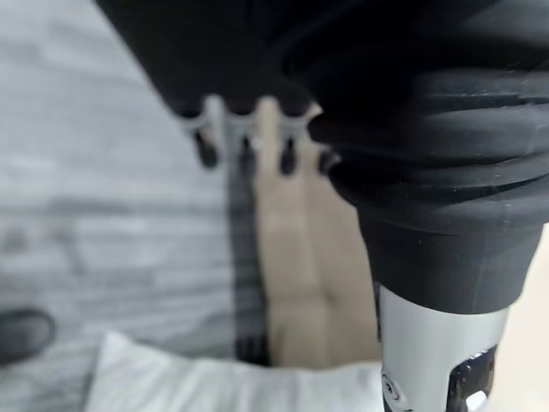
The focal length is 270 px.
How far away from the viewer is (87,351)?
1.316ft

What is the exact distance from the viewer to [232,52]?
0.07 meters

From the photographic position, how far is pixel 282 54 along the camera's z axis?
69 mm

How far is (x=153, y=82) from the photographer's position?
0.09 meters

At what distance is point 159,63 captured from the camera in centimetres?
7.7

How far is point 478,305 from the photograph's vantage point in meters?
0.08

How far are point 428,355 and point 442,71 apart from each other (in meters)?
0.09

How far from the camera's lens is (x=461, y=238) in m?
0.07

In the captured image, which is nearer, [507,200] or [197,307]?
[507,200]

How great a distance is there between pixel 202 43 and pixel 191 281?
0.48 m

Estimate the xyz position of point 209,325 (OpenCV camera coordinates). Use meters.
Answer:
(-0.131, 0.193, 0.497)

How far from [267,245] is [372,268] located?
484 mm

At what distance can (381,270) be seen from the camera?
92 millimetres

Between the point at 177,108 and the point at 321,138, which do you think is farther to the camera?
the point at 177,108

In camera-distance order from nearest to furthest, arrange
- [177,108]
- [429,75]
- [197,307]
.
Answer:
[429,75], [177,108], [197,307]

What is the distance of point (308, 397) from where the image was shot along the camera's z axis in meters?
0.32

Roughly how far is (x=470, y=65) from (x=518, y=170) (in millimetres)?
26

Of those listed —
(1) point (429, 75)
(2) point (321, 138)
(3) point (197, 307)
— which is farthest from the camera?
(3) point (197, 307)

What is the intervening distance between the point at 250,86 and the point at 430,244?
2.95 inches

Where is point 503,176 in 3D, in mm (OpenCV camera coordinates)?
(50, -10, 61)

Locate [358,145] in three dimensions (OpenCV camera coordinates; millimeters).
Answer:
(20, -20, 70)

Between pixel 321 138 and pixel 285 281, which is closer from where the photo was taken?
pixel 321 138
